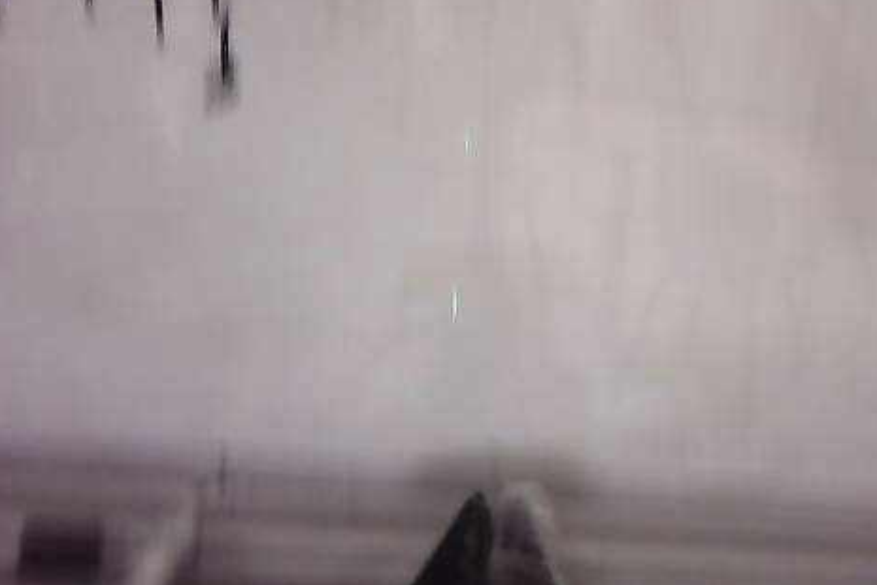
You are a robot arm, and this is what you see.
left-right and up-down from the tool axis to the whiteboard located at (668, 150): 52 millimeters to the right, 117 millimeters down
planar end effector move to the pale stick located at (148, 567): 181 millimeters to the left, 266 millimeters down
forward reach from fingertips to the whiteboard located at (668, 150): 293 millimeters
